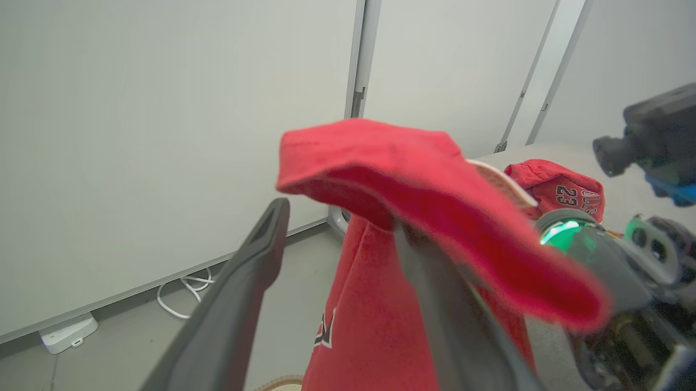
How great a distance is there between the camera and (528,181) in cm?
46.3

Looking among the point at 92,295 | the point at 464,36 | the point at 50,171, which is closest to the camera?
the point at 50,171

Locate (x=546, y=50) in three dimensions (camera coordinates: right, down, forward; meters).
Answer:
(0.918, -0.629, 1.195)

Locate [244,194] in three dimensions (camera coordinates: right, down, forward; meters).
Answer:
(-0.258, 0.021, 0.666)

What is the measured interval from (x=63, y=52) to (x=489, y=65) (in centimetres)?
122.7

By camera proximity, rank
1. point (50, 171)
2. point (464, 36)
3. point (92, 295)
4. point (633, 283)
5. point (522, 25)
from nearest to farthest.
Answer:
1. point (633, 283)
2. point (50, 171)
3. point (92, 295)
4. point (464, 36)
5. point (522, 25)

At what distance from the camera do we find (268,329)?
0.626m

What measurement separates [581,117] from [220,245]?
59.49 inches

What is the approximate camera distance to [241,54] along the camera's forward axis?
1.713ft

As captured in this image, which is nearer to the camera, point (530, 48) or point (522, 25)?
point (522, 25)

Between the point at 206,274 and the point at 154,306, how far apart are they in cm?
13.8

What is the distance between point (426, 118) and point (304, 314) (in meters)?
0.762

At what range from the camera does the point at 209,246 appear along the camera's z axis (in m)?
0.670

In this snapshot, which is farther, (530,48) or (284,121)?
(530,48)

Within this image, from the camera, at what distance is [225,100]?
1.781ft

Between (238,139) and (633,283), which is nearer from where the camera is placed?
(633,283)

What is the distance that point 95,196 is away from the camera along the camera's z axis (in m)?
0.472

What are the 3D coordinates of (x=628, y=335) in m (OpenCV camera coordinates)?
(0.096, 0.051, 0.084)

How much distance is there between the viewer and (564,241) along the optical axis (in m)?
0.159

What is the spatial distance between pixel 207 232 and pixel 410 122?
717 millimetres

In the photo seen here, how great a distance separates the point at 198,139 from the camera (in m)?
0.543

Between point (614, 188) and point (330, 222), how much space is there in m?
0.779

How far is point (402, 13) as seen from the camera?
708 millimetres
